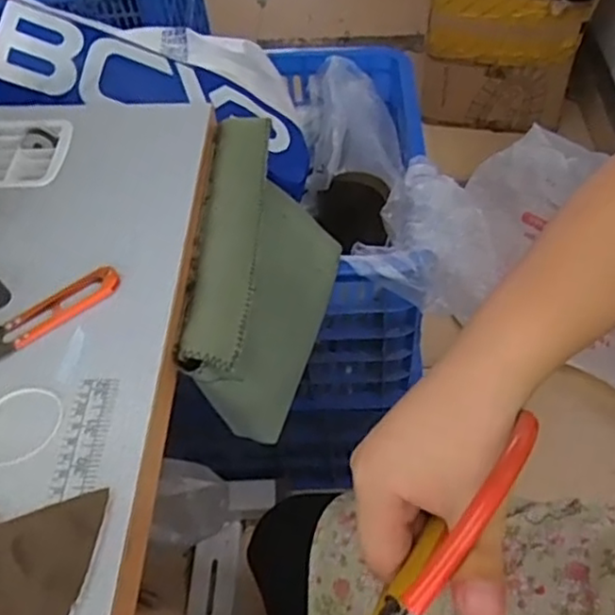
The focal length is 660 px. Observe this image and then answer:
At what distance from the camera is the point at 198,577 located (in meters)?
1.044

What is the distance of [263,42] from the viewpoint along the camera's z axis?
2.052 meters

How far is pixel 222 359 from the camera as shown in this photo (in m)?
0.461

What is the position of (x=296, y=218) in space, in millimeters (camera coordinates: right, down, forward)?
(-10, -87, 636)

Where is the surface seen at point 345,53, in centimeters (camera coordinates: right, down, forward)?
(5.4, -35.8, 91.0)

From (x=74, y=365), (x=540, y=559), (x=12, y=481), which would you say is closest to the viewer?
(x=12, y=481)

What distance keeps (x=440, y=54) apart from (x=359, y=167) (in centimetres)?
86.7

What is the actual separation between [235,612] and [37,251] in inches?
29.11

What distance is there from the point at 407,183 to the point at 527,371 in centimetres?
47.2

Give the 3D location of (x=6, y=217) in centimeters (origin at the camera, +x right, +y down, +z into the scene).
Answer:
(-23.2, -7.0, 52.8)

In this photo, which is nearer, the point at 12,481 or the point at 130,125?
the point at 12,481

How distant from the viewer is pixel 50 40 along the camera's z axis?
0.675m

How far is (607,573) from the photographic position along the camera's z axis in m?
0.493

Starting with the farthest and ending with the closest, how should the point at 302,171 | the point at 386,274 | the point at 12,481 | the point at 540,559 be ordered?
the point at 302,171
the point at 386,274
the point at 540,559
the point at 12,481

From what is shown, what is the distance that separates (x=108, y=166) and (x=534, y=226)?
1.091 metres

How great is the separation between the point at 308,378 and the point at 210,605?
427 mm

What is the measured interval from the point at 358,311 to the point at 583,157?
1015 mm

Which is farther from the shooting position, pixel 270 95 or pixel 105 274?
pixel 270 95

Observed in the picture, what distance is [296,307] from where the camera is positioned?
60.3 centimetres

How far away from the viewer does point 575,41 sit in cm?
151.6

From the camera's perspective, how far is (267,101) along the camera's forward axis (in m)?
0.786

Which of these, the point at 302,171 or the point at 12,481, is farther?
the point at 302,171

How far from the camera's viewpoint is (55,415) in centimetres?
42.2
